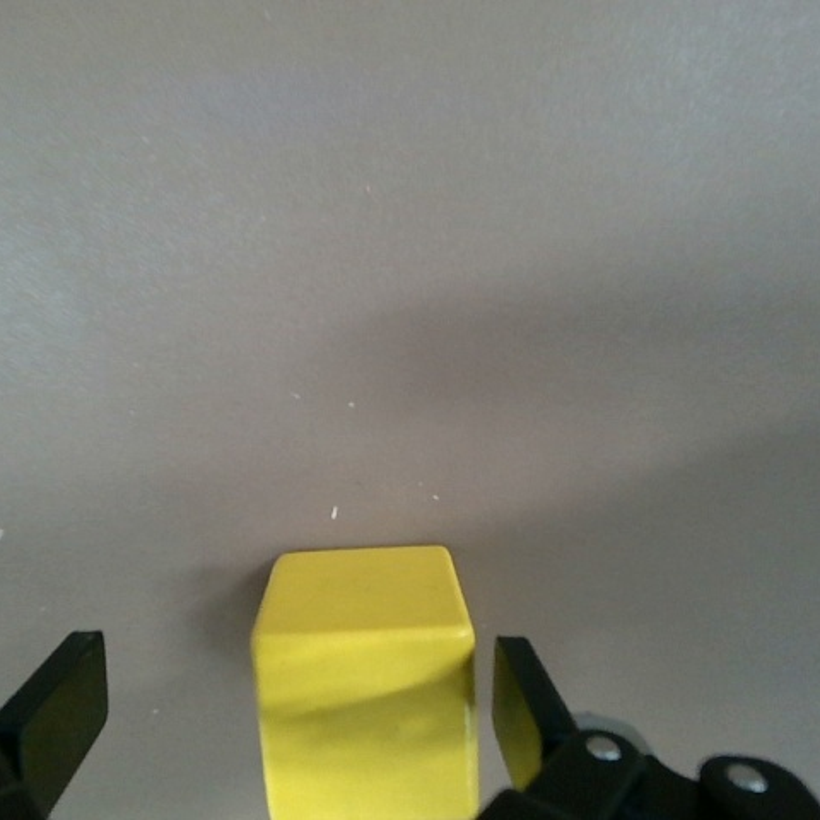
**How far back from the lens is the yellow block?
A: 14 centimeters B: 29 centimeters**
A

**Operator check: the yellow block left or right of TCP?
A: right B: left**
A

